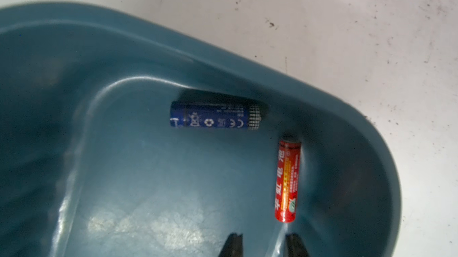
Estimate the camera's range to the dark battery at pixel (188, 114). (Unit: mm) Approx. 122 millimeters.
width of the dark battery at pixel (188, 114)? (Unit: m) Approx. 0.012 meters.
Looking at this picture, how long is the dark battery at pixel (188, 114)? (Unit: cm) Approx. 4.9 centimeters.
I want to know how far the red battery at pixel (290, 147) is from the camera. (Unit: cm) Approx. 13.7 centimeters.
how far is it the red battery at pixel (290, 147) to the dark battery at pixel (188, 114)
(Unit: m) Approx. 0.061 meters.
